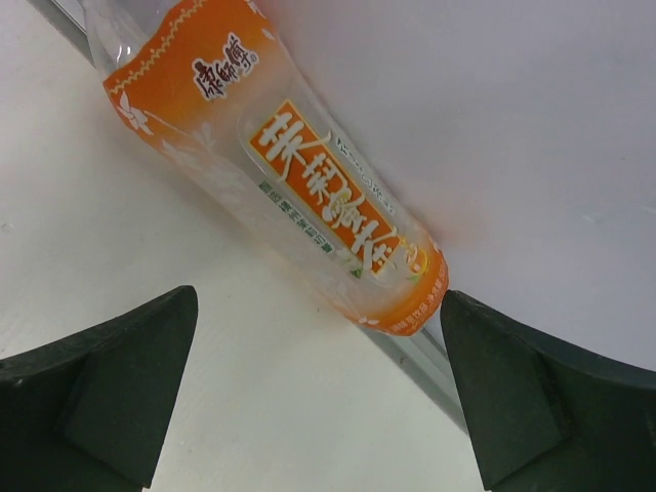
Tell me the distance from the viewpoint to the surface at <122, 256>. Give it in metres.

~0.169 metres.

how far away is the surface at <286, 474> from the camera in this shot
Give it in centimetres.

~22.7 centimetres.

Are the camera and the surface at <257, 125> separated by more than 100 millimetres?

Yes.

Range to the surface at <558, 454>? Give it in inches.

~3.0 inches.

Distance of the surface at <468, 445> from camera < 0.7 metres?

Yes.

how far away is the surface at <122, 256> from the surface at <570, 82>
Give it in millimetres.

~172 millimetres.

